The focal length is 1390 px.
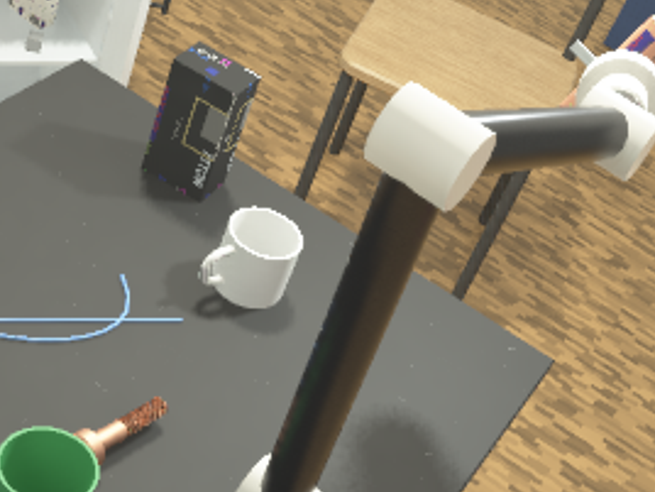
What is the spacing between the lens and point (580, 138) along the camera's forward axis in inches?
41.74

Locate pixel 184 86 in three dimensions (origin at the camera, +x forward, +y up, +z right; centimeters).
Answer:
(159.8, 18.1, -16.3)

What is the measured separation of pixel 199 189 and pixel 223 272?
154 millimetres

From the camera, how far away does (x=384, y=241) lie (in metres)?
0.933

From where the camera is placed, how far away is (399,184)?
2.955 feet

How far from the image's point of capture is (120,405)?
1.385m

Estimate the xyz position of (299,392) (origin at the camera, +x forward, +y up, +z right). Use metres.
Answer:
(1.069, -0.113, -0.022)

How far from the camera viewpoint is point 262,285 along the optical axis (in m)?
1.536

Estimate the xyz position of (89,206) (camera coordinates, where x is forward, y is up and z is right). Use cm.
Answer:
(159.8, 4.5, -27.3)

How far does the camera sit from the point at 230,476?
136.1 cm

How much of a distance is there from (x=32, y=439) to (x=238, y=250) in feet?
1.307

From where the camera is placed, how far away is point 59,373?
54.74 inches

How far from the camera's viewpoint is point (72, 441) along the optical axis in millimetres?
1191

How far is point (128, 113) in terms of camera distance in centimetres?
175.8
